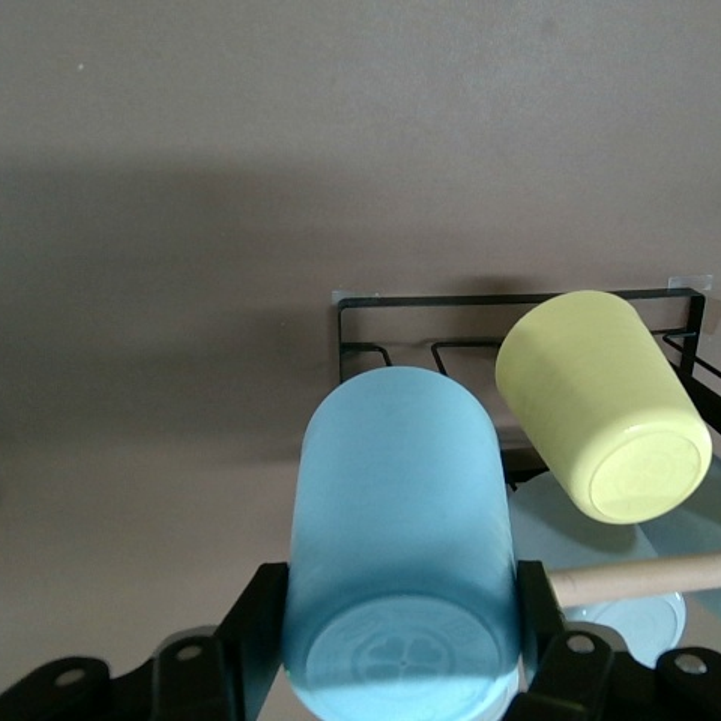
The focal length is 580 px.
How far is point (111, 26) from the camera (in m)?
0.27
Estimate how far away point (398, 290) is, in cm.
34.2
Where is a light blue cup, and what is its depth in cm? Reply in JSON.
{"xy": [401, 549], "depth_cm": 13.3}
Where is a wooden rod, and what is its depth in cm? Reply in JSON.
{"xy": [705, 571], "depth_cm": 22.4}
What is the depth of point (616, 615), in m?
0.25
